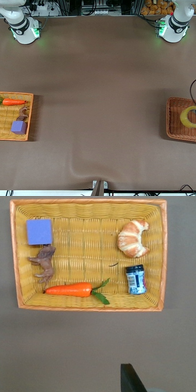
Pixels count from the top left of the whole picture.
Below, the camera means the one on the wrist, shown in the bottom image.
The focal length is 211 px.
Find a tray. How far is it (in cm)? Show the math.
Location: (88, 202)
Endpoints: (13, 255), (167, 255)
Size in pixels = 167 - 13 = 154 px
Real size: about 39.0 cm
Distance = focal length * real size / size in pixels = 211 * 39.0 / 154 = 53.4 cm
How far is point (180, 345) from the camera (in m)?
0.63
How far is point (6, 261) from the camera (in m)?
0.60
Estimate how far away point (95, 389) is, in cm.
66.1
